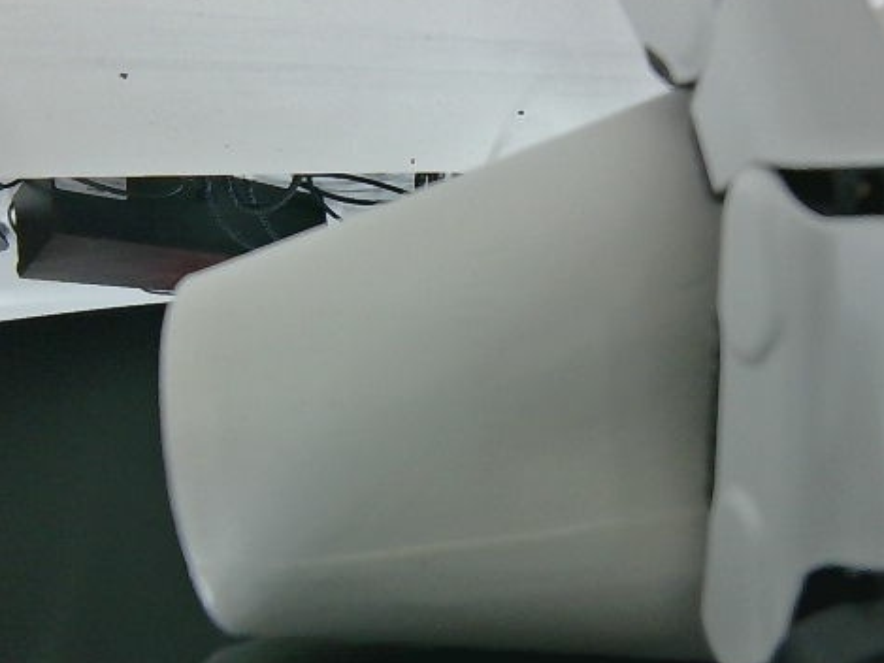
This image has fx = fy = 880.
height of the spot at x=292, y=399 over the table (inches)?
10.1
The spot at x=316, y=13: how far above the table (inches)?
0.0
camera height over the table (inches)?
11.3
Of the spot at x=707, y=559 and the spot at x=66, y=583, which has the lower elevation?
spot at x=66, y=583
